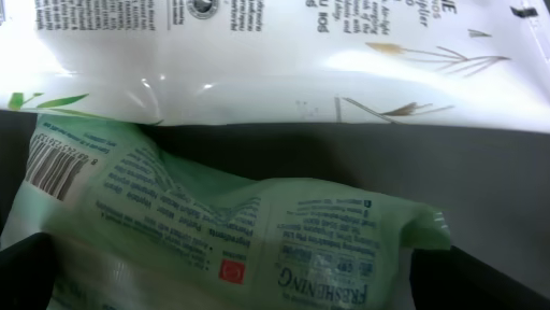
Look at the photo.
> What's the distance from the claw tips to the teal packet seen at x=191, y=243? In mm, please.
Estimated at 14mm.
